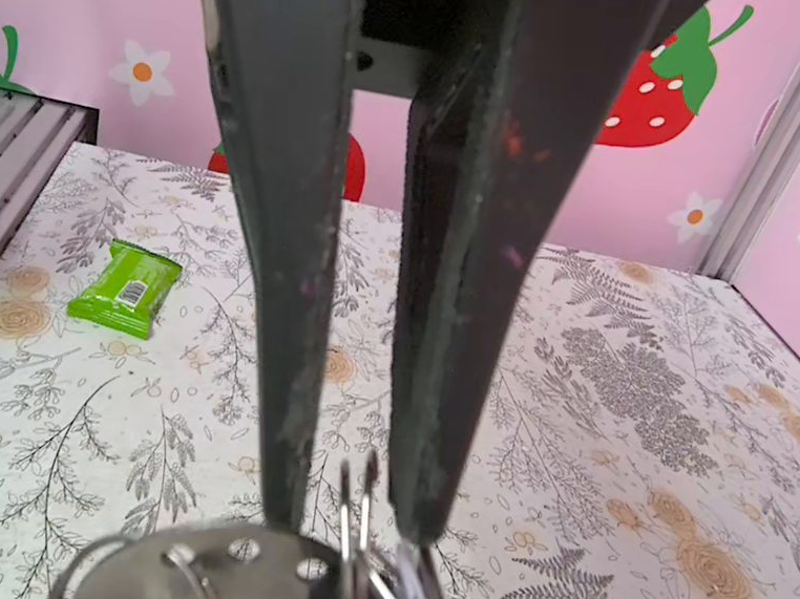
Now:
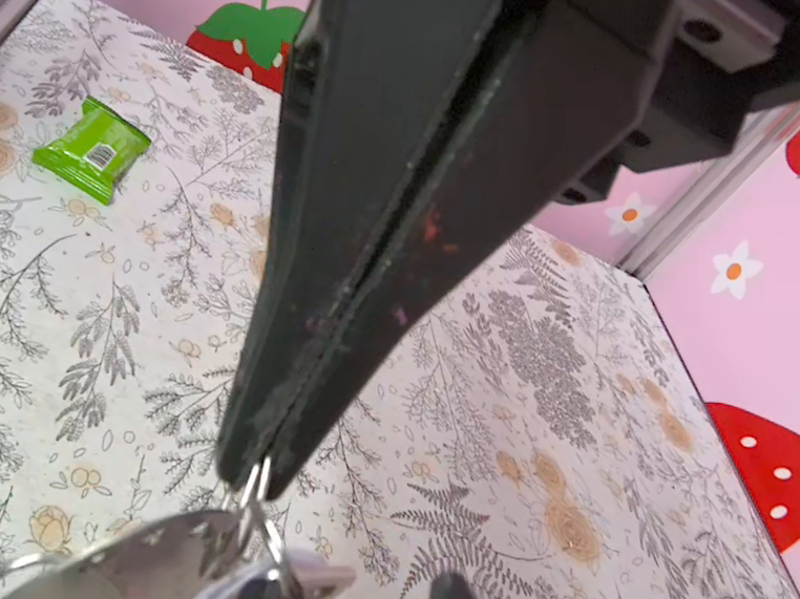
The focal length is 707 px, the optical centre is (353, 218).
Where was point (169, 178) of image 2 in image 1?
[206, 298]
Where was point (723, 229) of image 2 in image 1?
[799, 203]
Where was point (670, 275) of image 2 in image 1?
[756, 267]
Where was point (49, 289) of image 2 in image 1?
[98, 436]
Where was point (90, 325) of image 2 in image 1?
[144, 464]
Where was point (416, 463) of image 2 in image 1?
[517, 533]
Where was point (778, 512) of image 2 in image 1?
out of view
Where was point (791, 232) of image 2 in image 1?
out of view
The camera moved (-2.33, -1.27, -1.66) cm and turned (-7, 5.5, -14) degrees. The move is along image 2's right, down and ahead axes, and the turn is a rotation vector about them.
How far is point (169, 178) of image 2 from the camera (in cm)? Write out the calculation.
Same point in image 1: (206, 298)
Lens distortion: small
With the camera's turn undone = (206, 298) rotated by (7, -5.5, 14) degrees = (130, 166)
Disparity in x = 130 − 169 = -39 px
Pixels from centre = 130 − 353 = -223 px
Depth = (focal length × move right − pixels from centre × move ahead) / disparity = (707 × (-2.33) − (-223) × (-1.66)) / (-39) = (-1647.31 − 370.18) / (-39) = -2017.49 / (-39) = 51.7 cm
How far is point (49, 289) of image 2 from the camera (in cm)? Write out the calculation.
Same point in image 1: (98, 436)
Lens distortion: small, but non-square pixels can throw off triangulation
Depth ≈ 39.6 cm
